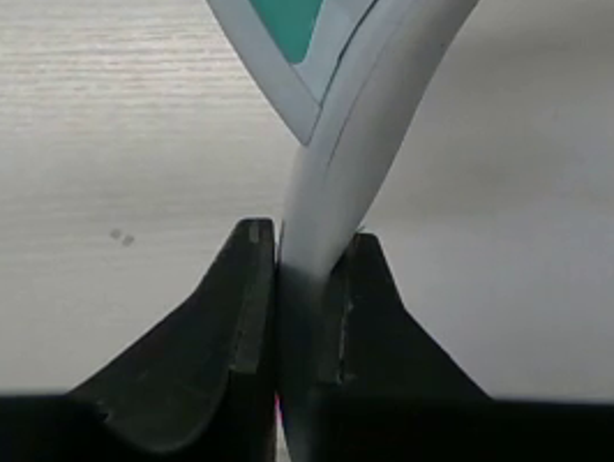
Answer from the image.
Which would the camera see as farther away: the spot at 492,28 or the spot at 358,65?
spot at 492,28
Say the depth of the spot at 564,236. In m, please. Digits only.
0.337
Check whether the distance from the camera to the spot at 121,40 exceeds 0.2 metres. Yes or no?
Yes
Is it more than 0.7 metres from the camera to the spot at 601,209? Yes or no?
No
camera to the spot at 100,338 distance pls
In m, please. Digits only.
0.352
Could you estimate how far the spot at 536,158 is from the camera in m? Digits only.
0.334
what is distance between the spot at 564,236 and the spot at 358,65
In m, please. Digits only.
0.244
